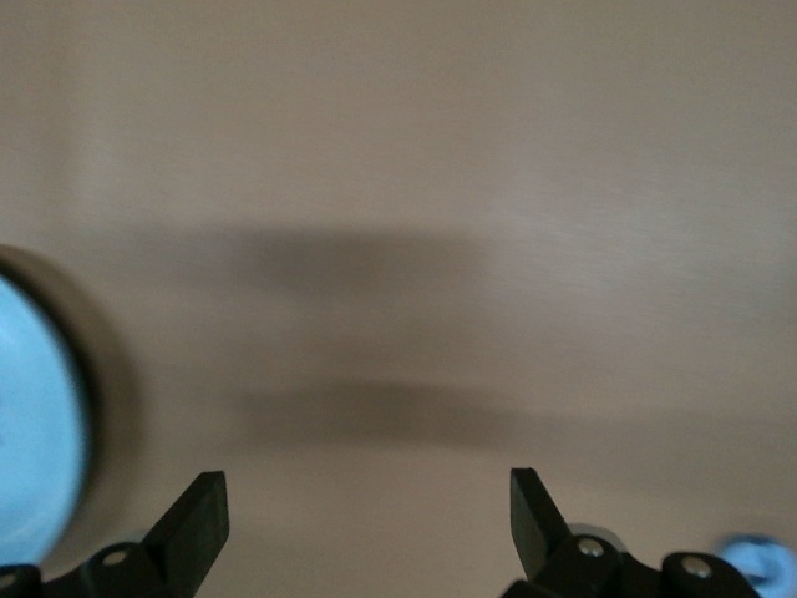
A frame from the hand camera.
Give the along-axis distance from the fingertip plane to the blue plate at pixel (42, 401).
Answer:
About 102 millimeters, forward only.
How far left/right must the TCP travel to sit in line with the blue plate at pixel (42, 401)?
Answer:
186 millimeters to the left.
